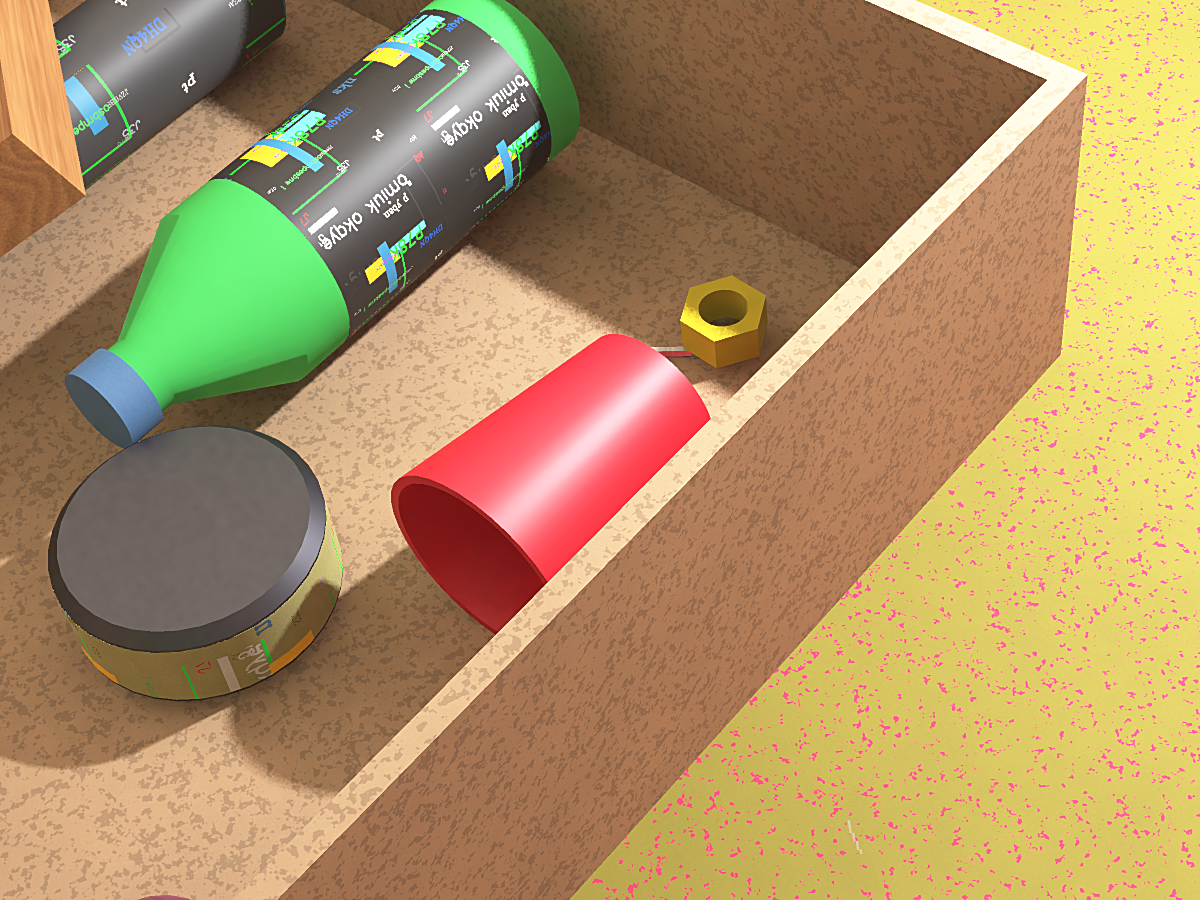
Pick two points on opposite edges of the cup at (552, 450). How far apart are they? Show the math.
Physical span ~ 9.7 cm
Edge pixels: (430, 573), (654, 349)
Span in the image = sqrt((654 - 430)**2 + (573 - 349)**2) = 317 px
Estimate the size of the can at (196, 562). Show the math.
Physical span ~ 8.3 cm
Edge pixels: (71, 625), (324, 499)
Span in the image = sqrt((324 - 71)**2 + (625 - 499)**2) = 283 px
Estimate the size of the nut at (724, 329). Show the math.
Physical span ~ 2.9 cm
Edge pixels: (719, 279), (729, 364)
Span in the image = sqrt((729 - 719)**2 + (364 - 279)**2) = 86 px
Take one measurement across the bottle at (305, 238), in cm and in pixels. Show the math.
Physical span ~ 19.8 cm
Edge pixels: (85, 417), (548, 42)
Span in the image = sqrt((548 - 85)**2 + (417 - 42)**2) = 596 px
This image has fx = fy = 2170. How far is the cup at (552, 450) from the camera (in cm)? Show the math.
Depth = focal length * physical span / span in the image = 2170 * 9.7 / 317 = 66.4 cm
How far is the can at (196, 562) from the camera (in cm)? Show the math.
Depth = focal length * physical span / span in the image = 2170 * 8.3 / 283 = 63.6 cm
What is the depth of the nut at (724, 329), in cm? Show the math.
Depth = focal length * physical span / span in the image = 2170 * 2.9 / 86 = 73.2 cm
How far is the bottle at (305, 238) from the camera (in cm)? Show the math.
Depth = focal length * physical span / span in the image = 2170 * 19.8 / 596 = 72.1 cm
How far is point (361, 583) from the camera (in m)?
0.674
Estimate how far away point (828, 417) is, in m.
0.586
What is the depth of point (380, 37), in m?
0.840
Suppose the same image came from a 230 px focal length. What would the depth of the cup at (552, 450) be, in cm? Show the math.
Depth = focal length * physical span / span in the image = 230 * 9.7 / 317 = 7.0 cm
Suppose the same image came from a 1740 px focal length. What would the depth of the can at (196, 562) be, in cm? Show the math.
Depth = focal length * physical span / span in the image = 1740 * 8.3 / 283 = 51.0 cm
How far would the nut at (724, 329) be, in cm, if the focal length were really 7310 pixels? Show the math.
Depth = focal length * physical span / span in the image = 7310 * 2.9 / 86 = 246.5 cm
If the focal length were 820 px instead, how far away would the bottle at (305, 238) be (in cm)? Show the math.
Depth = focal length * physical span / span in the image = 820 * 19.8 / 596 = 27.2 cm
